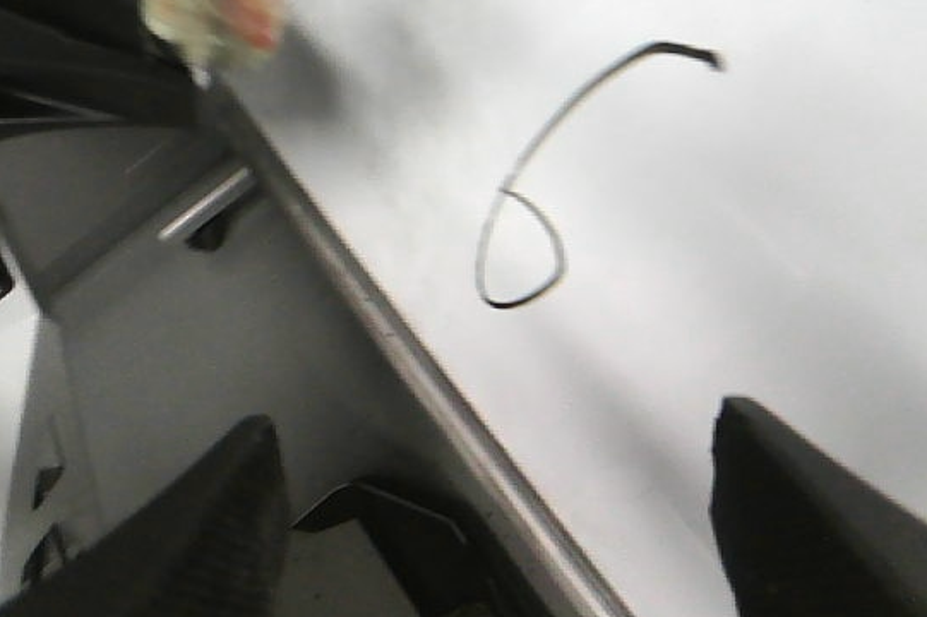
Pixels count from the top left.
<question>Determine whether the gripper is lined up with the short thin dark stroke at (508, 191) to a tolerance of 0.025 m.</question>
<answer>Yes</answer>
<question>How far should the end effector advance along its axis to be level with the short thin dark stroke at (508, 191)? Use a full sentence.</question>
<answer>Along where the gripper points, the separation between its tips and the short thin dark stroke at (508, 191) is 6.4 in.</answer>
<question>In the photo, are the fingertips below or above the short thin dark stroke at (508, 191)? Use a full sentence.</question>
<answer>In the photo, the fingertips are below the short thin dark stroke at (508, 191).</answer>
